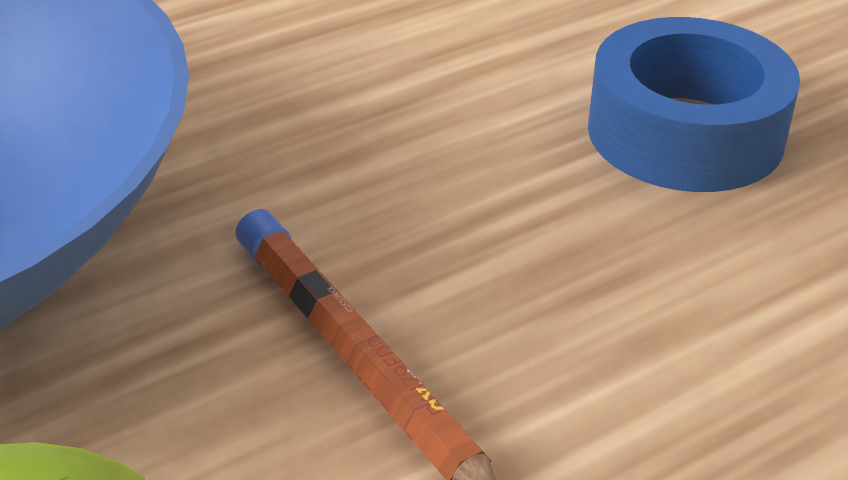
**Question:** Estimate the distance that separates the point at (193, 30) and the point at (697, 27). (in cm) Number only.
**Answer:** 13.6

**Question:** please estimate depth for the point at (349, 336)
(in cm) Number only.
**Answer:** 25.8

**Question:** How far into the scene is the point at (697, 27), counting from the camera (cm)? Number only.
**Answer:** 33.2

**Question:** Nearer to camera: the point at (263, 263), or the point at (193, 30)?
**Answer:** point at (263, 263)

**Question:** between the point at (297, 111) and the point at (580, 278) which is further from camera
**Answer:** point at (297, 111)

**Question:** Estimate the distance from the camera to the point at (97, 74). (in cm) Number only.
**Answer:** 30.4

